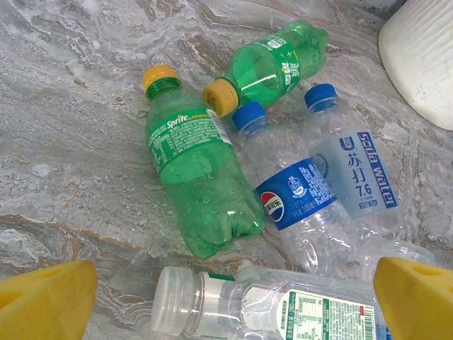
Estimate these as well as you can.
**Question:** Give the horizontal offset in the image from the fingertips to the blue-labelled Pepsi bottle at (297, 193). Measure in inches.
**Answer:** 2.0 inches to the right

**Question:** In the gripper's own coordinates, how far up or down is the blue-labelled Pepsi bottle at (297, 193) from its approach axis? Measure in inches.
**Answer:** 1.5 inches down

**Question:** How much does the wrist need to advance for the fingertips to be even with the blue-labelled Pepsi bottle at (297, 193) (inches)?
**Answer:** 4.7 inches

